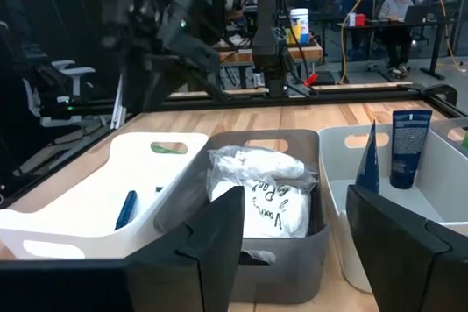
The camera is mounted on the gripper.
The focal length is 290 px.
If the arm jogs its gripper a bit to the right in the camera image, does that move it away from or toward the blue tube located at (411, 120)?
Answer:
Toward.
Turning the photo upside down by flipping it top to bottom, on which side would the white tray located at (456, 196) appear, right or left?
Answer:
Right.
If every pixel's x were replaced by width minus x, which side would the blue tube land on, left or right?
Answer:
Left.
